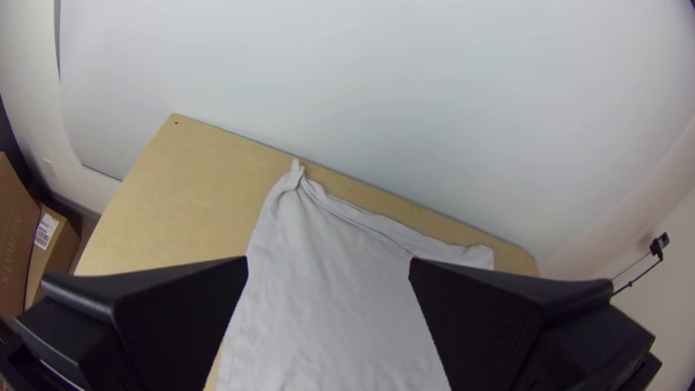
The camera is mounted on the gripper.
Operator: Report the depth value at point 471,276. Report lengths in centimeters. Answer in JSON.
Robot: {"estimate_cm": 6.9}
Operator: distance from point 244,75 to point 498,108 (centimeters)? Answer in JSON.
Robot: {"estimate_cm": 49.0}
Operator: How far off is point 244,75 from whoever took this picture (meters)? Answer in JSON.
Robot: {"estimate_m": 0.430}
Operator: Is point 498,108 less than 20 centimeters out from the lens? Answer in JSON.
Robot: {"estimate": false}
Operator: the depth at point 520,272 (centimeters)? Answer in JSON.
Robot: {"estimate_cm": 74.3}
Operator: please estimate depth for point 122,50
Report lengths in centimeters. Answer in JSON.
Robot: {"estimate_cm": 34.8}
